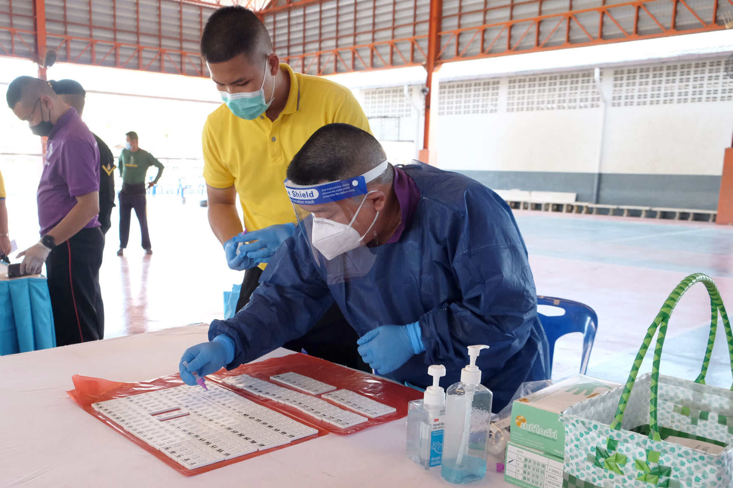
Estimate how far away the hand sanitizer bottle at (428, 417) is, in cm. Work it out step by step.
Endpoints: (431, 364), (427, 469)
Real span ≈ 19.1 cm
Apparent span = √((431 − 427)² + (469 − 364)²) = 105 px
Focal length ≈ 580 px
Depth = focal length × real span / apparent span = 580 × 19.1 / 105 = 105.5 cm
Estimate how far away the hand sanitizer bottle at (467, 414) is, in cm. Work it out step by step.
Endpoints: (473, 345), (464, 484)
Real span ≈ 24.5 cm
Apparent span = √((473 − 464)² + (484 − 345)²) = 139 px
Depth = focal length × real span / apparent span = 580 × 24.5 / 139 = 102.2 cm
